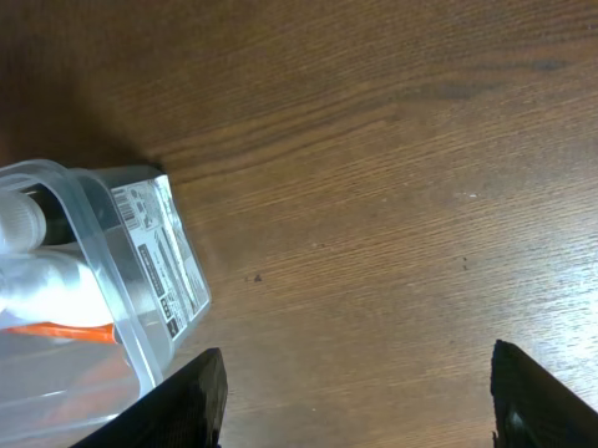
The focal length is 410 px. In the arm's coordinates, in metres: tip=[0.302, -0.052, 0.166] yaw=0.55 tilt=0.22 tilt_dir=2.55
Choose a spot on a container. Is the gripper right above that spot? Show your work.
Container: pixel (40, 387)
Going straight down, the gripper lands at: (369, 215)
Offset right in the picture ≈ -0.270 m
Offset up in the picture ≈ -0.153 m
Picture right, in the arm's axes = (cos(yaw), sin(yaw)) = (cos(0.55), sin(0.55)) = (0.853, 0.523)
Picture up, in the arm's axes = (-sin(yaw), cos(yaw)) = (-0.523, 0.853)
Move = offset right × picture right + offset up × picture up = -0.270 × (0.853, 0.523) + (-0.153) × (-0.523, 0.853) = (-0.150, -0.272) m
Goal = tip + move = (0.302, -0.052) + (-0.150, -0.272) = (0.152, -0.324) m
Distance to move = √((-0.150)² + (-0.272)²) = 0.311 m
Lined up (within 0.02 m)? 0.311 ≥ 0.02, so no
